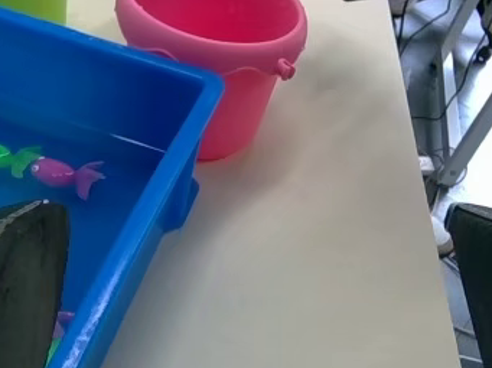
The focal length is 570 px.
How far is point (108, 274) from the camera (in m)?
0.207
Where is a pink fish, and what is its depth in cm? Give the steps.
Location: (54, 172)
Edge pixels: (36, 176), (96, 181)
Size in pixels = √((96 − 36)² + (181 − 176)²) = 60 px
Actual size ≈ 3.3 cm
Depth = focal length × actual size ÷ size in pixels = 570 × 3.3 ÷ 60 = 31.4 cm
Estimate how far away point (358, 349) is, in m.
0.305
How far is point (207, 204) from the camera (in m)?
0.355
